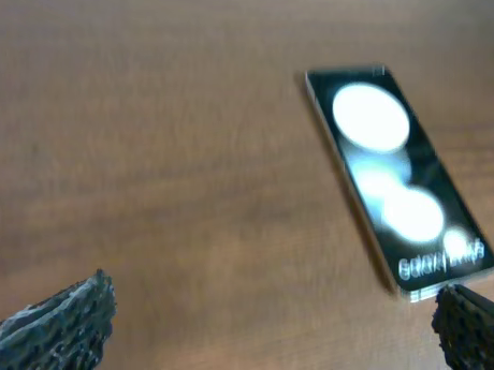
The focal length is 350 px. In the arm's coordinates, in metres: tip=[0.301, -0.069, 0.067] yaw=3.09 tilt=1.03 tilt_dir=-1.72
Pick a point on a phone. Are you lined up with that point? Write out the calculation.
Phone: at (435, 251)
Spot straight below the gripper: (251, 339)
Error right in the image ≈ 0.102 m
Error up in the image ≈ 0.049 m
Image right, in the arm's axes = (cos(yaw), sin(yaw)) = (cos(3.09), sin(3.09)) = (-0.999, 0.052)
Image up, in the arm's axes = (-sin(yaw), cos(yaw)) = (-0.052, -0.999)
Move = error right × image right + error up × image up = 0.102 × (-0.999, 0.052) + 0.049 × (-0.052, -0.999) = (-0.104, -0.044) m
Target = tip + move = (0.301, -0.069) + (-0.104, -0.044) = (0.197, -0.113) m
Distance to move = √((-0.104)² + (-0.044)²) = 0.113 m
Lined up (within 0.02 m)? 0.113 ≥ 0.02, so no
